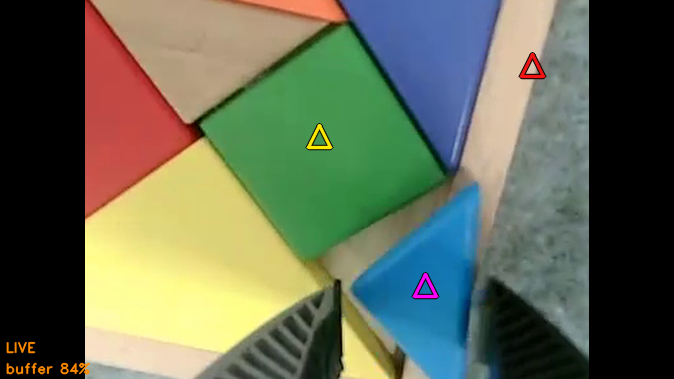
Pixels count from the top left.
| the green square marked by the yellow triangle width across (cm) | 4 |
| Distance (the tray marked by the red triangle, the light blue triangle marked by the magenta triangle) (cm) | 5 |
